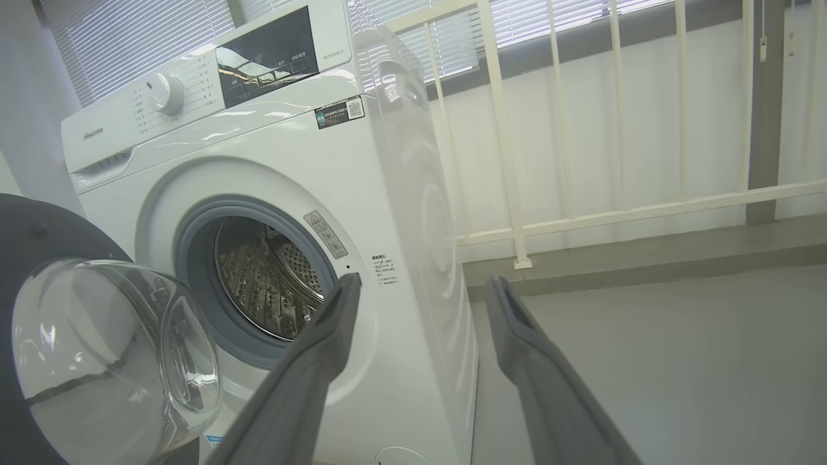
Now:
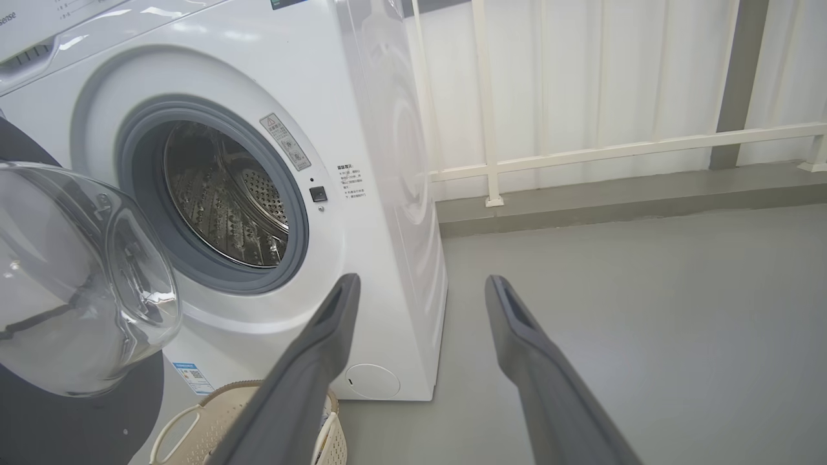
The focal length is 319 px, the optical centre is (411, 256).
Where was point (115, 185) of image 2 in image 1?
[172, 271]
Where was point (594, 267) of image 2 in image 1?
[634, 333]
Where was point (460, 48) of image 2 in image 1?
[482, 124]
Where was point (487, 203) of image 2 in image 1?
[515, 265]
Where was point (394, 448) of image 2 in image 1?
out of view
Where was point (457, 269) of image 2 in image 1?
[488, 335]
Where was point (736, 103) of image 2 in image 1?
[765, 159]
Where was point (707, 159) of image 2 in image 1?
[743, 214]
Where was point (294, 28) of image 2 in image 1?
[337, 143]
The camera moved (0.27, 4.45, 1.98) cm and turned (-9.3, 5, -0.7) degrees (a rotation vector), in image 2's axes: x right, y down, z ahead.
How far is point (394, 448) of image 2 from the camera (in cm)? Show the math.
Same point in image 1: out of view, so can't triangulate
Depth by eye ≈ 58.6 cm
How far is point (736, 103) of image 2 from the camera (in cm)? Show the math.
Same point in image 1: (765, 159)
Lens distortion: too large to triangulate
Depth by eye ≈ 102.9 cm
